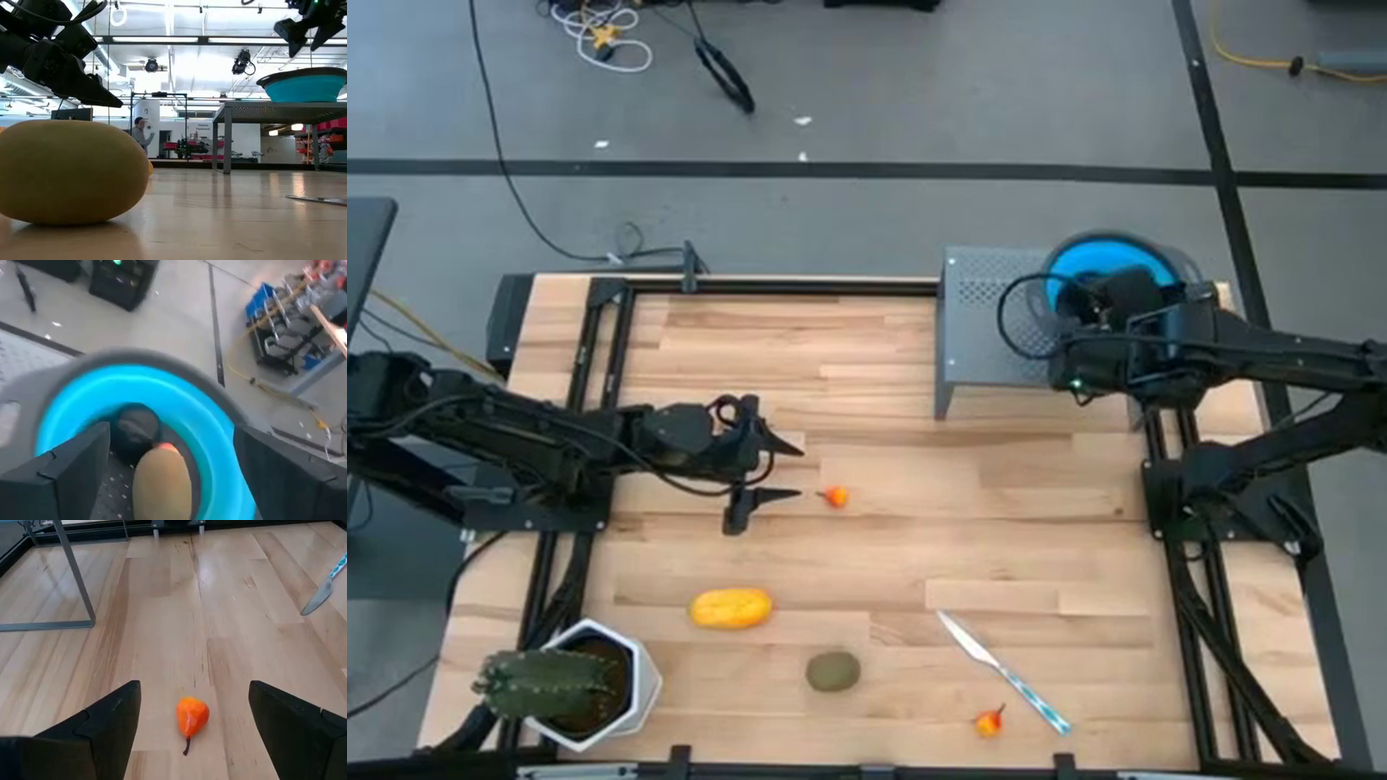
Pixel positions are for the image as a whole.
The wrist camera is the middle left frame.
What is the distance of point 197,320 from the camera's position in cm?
278.0

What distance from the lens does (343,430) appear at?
2500 millimetres

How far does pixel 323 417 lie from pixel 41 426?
2.888 meters

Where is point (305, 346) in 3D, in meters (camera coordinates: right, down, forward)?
(1.401, -0.467, 2.611)

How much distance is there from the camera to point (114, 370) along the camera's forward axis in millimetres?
225

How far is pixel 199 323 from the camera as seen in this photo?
2.768 m

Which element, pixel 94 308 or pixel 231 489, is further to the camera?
pixel 94 308

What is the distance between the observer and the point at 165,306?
2675 mm

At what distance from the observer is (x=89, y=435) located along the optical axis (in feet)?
0.283

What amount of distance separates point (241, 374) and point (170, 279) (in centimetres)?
170.2

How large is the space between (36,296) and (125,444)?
2144 mm

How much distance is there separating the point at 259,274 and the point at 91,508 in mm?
5251

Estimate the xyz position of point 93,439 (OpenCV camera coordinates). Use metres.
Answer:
(-0.029, 0.018, 0.083)

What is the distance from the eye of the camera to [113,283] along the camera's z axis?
213.9 centimetres

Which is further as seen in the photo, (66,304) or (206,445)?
(66,304)

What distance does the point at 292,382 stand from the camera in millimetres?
2773

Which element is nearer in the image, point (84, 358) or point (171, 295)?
point (84, 358)
